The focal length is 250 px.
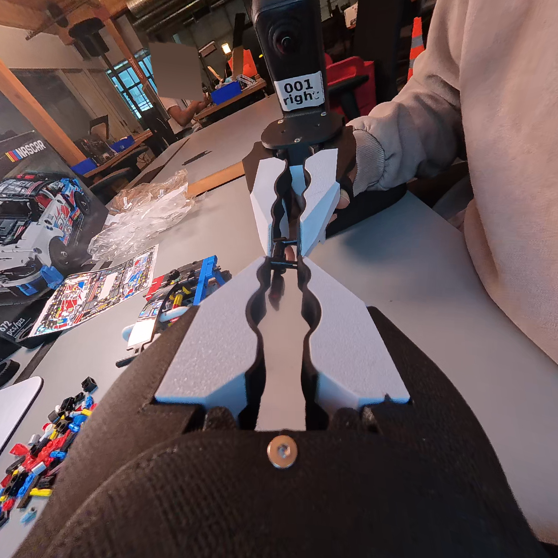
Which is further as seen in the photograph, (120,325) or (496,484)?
(120,325)

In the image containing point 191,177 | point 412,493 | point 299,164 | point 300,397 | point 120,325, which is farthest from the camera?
point 191,177

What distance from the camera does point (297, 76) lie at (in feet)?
0.659

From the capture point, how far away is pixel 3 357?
16.82 inches

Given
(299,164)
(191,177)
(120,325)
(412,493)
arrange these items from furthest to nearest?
(191,177), (120,325), (299,164), (412,493)

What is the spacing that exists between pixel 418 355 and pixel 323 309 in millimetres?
34

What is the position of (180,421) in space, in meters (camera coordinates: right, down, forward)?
(-0.023, 0.034, 0.059)

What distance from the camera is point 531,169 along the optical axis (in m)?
0.149

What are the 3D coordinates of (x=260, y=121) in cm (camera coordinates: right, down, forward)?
(-7.1, -60.3, 95.9)

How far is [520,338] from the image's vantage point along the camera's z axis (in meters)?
0.164

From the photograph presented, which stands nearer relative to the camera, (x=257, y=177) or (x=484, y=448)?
(x=484, y=448)

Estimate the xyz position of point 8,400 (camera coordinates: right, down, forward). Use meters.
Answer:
(-0.356, 0.159, 0.332)

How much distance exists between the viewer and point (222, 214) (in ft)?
1.721

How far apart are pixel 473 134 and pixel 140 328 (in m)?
0.317

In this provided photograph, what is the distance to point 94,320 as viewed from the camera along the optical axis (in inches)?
15.97

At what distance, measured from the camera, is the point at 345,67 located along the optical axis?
881mm

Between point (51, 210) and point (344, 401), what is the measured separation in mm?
710

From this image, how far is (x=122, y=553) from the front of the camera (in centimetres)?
3.8

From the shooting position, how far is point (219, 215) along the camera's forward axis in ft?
1.729

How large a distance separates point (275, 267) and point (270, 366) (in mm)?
111

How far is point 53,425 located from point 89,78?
7.287 meters

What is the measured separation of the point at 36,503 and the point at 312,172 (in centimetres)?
35.9

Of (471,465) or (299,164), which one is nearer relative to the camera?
(471,465)
